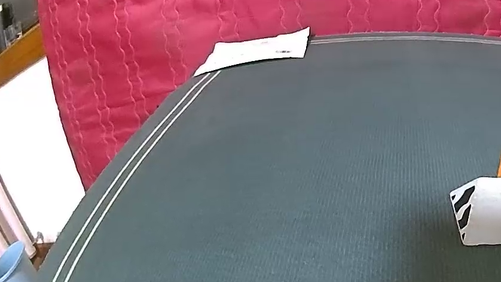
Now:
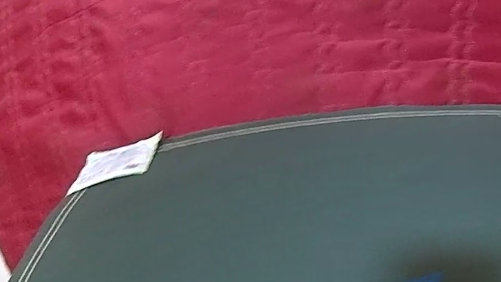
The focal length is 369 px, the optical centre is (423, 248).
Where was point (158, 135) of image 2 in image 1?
[305, 30]
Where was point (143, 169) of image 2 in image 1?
[299, 54]
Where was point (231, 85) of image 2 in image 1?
out of view
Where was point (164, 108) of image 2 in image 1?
[315, 5]
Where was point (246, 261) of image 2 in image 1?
[491, 137]
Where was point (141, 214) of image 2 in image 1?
[323, 88]
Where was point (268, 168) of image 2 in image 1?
[464, 69]
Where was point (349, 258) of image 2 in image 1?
out of view
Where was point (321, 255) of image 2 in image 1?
out of view
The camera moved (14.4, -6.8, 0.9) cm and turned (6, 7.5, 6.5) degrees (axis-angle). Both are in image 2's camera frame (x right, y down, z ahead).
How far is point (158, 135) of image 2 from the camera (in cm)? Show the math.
Same point in image 1: (305, 30)
Lens distortion: too large to triangulate
Depth ≈ 42.6 cm
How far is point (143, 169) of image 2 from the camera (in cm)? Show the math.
Same point in image 1: (299, 54)
Lens distortion: too large to triangulate
Depth ≈ 37.0 cm
